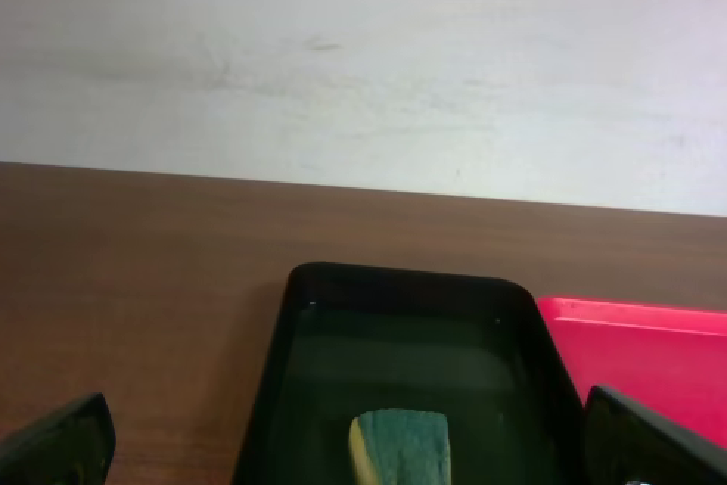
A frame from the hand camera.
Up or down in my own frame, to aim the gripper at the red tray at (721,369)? down
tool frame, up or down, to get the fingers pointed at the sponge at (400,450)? down
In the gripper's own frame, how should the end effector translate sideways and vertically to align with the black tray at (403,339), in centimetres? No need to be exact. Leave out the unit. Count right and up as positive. 4, -16
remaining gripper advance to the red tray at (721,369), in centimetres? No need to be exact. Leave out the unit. 22
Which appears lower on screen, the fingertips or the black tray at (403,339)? the fingertips
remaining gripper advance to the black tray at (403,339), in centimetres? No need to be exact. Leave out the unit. 23
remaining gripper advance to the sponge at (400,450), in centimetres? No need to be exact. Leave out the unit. 11
